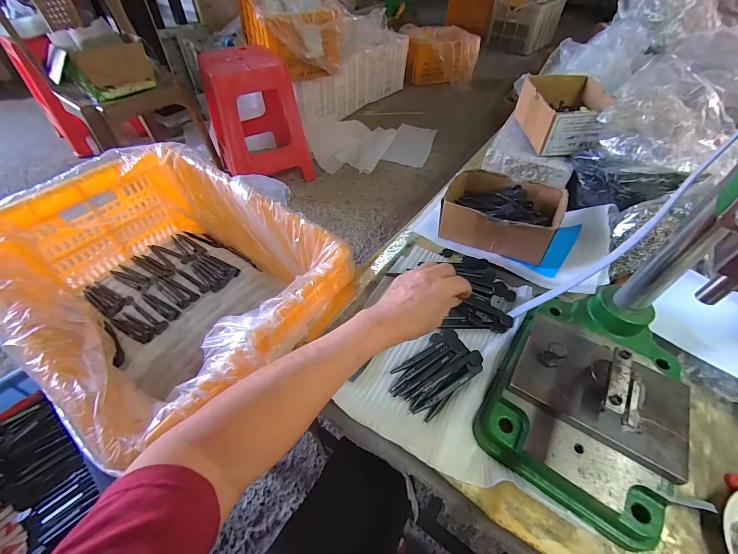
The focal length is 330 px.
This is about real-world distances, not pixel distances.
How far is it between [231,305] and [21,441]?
0.355m

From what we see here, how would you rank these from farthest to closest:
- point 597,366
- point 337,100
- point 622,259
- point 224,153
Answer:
point 337,100, point 224,153, point 622,259, point 597,366

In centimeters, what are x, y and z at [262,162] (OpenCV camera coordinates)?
(-42.7, -46.0, 131.9)

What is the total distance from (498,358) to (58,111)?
184.8 cm

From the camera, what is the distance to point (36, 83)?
4.096 ft

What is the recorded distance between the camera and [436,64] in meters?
2.038

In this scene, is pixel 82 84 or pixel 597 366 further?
pixel 82 84

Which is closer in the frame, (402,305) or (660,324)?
(402,305)

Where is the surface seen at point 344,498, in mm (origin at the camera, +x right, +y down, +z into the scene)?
(-31, 282, 416)

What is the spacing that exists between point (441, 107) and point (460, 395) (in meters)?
1.860

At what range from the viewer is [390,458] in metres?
0.346

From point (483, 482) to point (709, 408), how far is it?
271 mm

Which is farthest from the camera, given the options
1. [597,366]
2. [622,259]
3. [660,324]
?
[622,259]

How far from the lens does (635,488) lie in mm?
285

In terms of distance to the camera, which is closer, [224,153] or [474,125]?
[224,153]

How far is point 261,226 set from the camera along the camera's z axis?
53.8 centimetres

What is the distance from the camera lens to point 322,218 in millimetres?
1331

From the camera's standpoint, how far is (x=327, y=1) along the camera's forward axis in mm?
1319

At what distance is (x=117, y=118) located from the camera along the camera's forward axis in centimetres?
104.2

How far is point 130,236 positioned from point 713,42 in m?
1.332

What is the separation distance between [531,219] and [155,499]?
526 millimetres

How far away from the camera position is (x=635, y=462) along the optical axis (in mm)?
288

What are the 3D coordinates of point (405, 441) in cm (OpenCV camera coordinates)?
(3.6, 16.2, 32.2)
